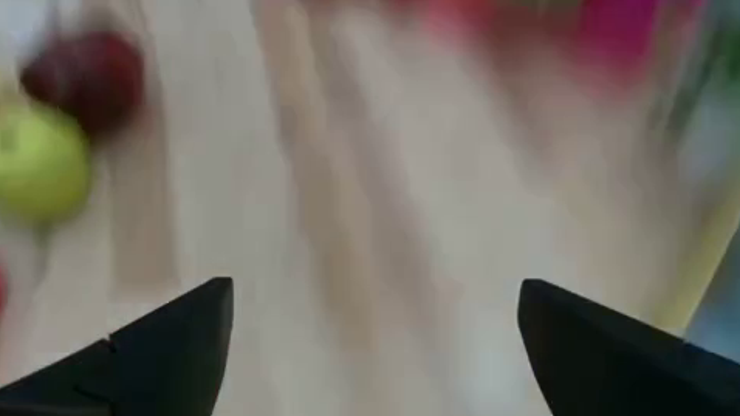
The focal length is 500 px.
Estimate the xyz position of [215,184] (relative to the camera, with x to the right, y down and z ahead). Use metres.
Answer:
(-0.115, -0.017, 0.365)

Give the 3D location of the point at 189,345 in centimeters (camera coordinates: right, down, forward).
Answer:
(-2.9, 2.2, 7.9)

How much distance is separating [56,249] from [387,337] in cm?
23.7

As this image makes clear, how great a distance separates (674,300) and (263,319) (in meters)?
0.263

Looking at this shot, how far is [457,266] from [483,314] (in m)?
0.036

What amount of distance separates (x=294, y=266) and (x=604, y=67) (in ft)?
0.995

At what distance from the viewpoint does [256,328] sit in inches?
12.35

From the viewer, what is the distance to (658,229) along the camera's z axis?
36.2cm

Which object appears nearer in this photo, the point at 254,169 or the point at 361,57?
the point at 254,169

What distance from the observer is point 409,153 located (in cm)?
38.6

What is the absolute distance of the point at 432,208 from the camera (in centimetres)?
36.3

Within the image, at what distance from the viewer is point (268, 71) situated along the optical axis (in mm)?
424

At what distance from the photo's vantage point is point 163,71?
0.420 meters

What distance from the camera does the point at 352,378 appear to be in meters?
0.302

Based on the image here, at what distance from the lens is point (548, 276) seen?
341 millimetres

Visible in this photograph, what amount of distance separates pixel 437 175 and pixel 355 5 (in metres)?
0.198

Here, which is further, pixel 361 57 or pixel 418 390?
pixel 361 57

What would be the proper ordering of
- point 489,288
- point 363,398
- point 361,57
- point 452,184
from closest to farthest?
point 363,398 < point 489,288 < point 452,184 < point 361,57

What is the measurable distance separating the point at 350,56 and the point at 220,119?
12.6 cm

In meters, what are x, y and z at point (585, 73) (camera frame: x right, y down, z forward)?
(0.179, -0.112, 0.433)

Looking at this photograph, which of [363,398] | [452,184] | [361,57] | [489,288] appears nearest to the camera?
[363,398]

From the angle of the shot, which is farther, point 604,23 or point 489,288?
point 604,23

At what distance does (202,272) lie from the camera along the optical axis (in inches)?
13.02
